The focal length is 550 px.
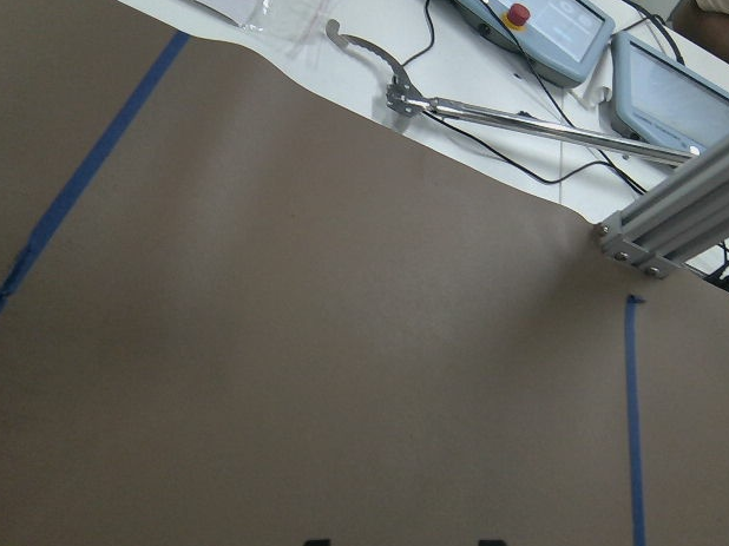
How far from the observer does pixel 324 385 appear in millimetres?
314

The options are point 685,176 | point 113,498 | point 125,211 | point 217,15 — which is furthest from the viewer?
point 217,15

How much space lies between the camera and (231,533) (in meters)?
0.26

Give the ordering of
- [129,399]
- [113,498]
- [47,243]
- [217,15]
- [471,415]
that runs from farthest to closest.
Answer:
[217,15] > [471,415] > [47,243] > [129,399] > [113,498]

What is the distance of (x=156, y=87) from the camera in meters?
0.37

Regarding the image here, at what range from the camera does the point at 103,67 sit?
1.179 feet

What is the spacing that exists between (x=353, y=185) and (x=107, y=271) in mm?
173

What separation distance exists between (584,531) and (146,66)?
1.348 feet

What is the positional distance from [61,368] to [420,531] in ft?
0.66

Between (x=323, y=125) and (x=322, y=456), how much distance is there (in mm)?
238

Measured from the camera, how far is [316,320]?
332 millimetres

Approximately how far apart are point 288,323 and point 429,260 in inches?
4.63

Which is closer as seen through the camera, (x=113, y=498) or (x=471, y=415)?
(x=113, y=498)

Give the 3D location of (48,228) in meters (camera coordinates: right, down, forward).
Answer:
(-0.171, -0.024, 0.297)

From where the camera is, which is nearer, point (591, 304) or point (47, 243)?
point (47, 243)

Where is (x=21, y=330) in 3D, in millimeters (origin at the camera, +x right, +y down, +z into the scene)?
(-168, 28, 269)

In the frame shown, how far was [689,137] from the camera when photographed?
0.77m

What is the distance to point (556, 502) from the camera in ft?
1.09

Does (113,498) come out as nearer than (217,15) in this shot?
Yes

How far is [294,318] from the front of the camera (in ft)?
1.07

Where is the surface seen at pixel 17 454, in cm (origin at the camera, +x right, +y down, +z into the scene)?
(-15.5, 8.1, 24.4)

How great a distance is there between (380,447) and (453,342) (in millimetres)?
90

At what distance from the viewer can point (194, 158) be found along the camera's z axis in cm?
35.2
